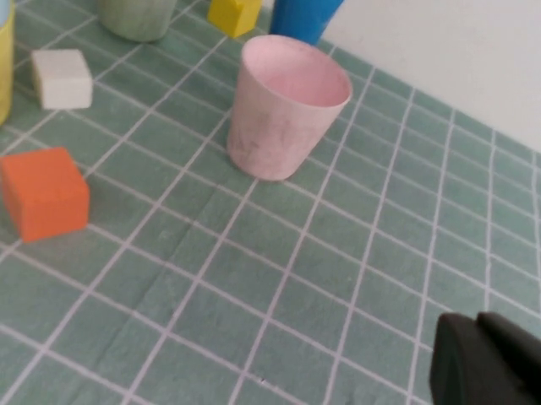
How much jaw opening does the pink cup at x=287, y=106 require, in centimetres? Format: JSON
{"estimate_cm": 7.1}
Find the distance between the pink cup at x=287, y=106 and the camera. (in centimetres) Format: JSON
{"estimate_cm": 32.1}
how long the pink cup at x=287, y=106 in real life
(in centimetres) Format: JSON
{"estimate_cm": 10.2}
